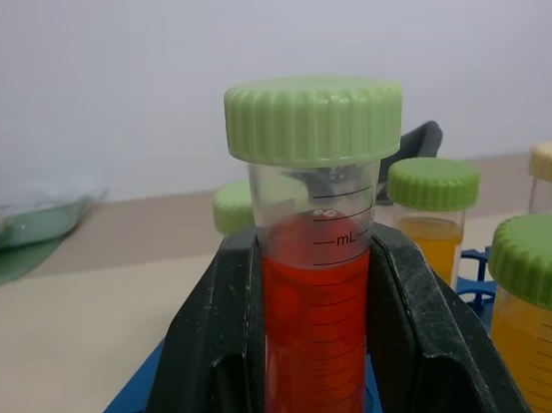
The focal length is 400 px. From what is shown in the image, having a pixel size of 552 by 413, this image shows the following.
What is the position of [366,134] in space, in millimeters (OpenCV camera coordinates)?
(15, -12, 65)

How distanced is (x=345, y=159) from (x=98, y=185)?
0.53 meters

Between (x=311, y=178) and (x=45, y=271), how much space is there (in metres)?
0.39

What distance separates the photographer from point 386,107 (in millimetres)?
66

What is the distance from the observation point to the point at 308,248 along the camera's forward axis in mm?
76

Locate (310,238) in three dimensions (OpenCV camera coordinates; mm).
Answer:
(7, 6, 75)

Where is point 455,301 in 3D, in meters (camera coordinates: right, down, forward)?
(0.029, 0.015, 0.063)

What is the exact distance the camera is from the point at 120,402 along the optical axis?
15.9cm

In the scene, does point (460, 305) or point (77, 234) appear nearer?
point (460, 305)

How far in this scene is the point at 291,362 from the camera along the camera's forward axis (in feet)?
0.28

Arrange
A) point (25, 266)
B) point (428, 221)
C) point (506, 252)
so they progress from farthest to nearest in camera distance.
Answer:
point (25, 266) > point (428, 221) > point (506, 252)

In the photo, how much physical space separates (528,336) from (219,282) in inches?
3.65

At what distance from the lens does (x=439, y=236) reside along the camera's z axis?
164 mm

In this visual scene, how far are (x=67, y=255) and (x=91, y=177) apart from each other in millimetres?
152

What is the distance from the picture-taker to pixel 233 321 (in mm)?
62

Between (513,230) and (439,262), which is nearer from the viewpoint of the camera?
(513,230)

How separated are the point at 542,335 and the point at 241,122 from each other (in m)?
0.10

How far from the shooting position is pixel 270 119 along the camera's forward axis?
0.06 m

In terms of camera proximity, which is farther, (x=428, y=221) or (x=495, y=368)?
(x=428, y=221)

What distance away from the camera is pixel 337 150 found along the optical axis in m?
0.06

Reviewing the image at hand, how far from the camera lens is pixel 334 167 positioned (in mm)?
67

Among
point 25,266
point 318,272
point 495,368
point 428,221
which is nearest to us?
point 495,368
